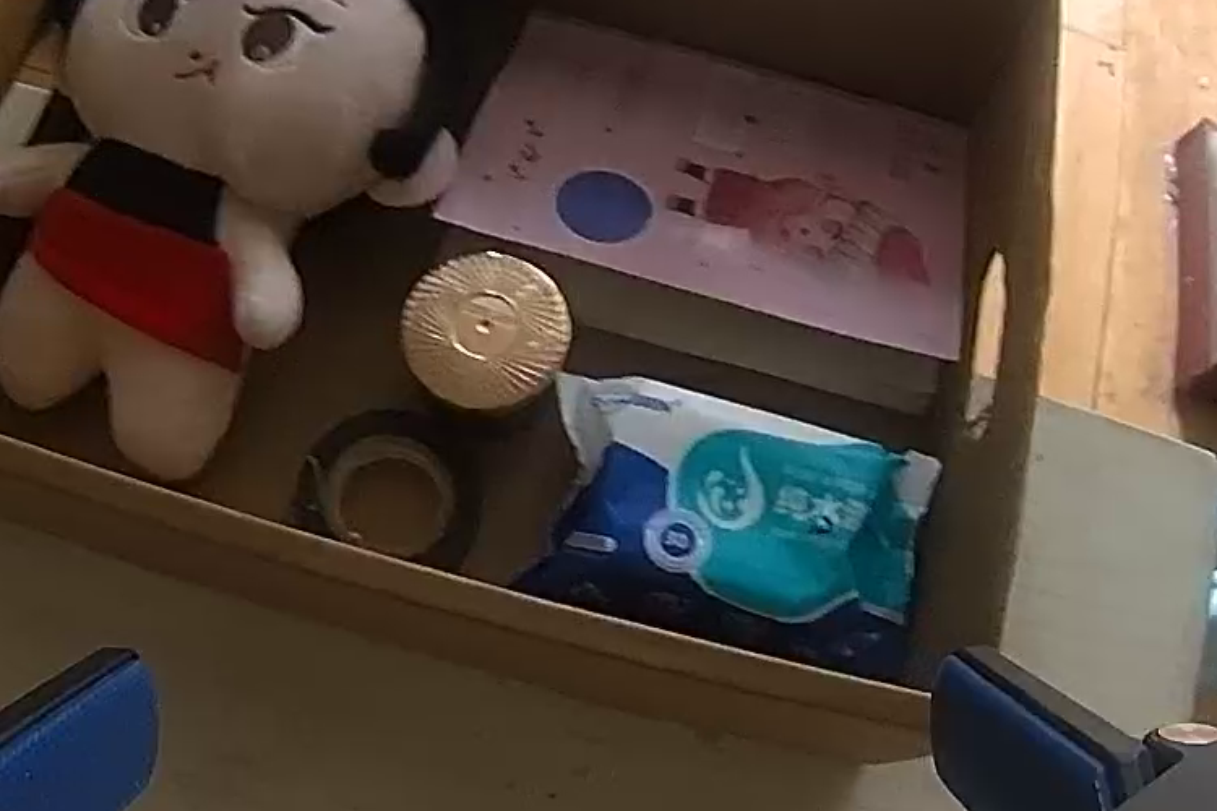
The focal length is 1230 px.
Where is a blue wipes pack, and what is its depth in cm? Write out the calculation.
Position in the image: (755, 544)
Opposite edges: (576, 485), (916, 568)
Apparent size = √((916 - 576)² + (568 - 485)²) = 350 px
Real size ≈ 11.5 cm
Distance from the camera = focal length · real size / apparent size = 1230 · 11.5 / 350 = 40.4 cm
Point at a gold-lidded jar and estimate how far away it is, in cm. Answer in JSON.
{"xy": [484, 323], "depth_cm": 40.1}
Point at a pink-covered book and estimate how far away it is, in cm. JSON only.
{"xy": [724, 200], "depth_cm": 43.4}
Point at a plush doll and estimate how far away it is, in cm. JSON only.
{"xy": [219, 140], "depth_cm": 37.8}
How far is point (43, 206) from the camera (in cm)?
40.2
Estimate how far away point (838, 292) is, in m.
0.42
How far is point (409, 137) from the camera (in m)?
0.40
